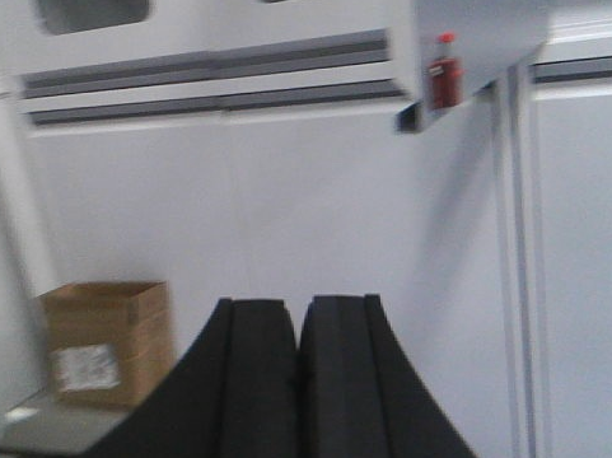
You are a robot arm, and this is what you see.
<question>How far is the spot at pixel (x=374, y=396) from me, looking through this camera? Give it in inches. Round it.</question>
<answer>3 in</answer>
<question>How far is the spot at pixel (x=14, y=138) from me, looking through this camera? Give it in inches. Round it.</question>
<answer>49 in</answer>
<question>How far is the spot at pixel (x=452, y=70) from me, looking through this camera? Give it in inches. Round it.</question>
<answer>19 in</answer>
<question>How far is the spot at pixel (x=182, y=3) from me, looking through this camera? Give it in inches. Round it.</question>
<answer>39 in</answer>
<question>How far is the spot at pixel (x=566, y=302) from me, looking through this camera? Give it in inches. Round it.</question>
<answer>35 in</answer>
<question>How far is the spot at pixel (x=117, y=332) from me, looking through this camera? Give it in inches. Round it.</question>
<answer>44 in</answer>
